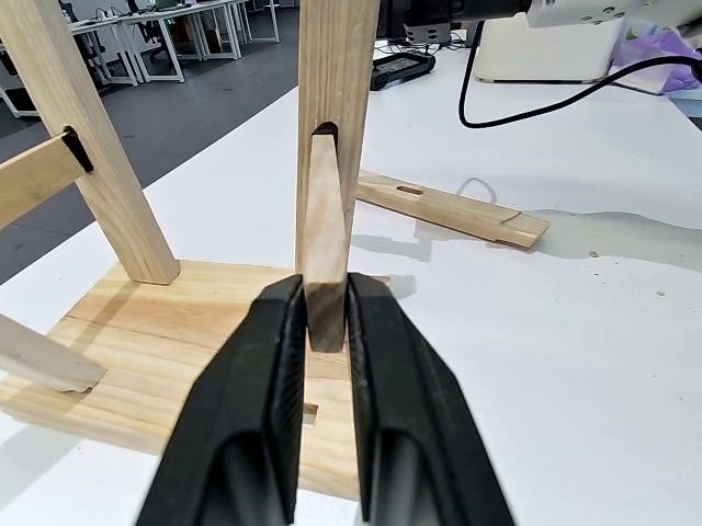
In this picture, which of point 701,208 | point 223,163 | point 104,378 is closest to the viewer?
point 104,378

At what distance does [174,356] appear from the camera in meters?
0.227

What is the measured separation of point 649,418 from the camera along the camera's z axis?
186mm

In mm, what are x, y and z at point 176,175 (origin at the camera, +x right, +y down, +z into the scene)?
(-259, -151, 511)

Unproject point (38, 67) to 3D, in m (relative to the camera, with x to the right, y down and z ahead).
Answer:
(-0.170, -0.115, 0.180)

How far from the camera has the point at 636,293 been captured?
254 millimetres

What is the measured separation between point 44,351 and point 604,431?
1.017 feet

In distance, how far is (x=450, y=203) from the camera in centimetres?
33.6

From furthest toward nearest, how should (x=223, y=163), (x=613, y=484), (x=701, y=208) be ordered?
(x=223, y=163)
(x=701, y=208)
(x=613, y=484)

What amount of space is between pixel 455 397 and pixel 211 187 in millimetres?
482

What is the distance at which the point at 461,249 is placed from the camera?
31.4 centimetres

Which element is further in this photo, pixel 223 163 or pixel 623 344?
pixel 223 163

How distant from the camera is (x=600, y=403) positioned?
194mm

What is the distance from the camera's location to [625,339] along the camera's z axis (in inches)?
8.84

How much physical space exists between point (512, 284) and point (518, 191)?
0.163m

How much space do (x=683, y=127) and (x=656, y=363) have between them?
480 mm

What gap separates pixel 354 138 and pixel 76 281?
1.126 ft

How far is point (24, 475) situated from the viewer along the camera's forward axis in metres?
0.195

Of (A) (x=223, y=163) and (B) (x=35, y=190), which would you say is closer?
(B) (x=35, y=190)

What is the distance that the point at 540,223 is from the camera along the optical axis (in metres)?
0.301

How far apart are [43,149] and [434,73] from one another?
2.888ft

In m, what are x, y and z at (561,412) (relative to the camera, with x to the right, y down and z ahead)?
(0.125, 0.080, 0.193)

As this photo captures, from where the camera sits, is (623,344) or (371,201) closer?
(623,344)
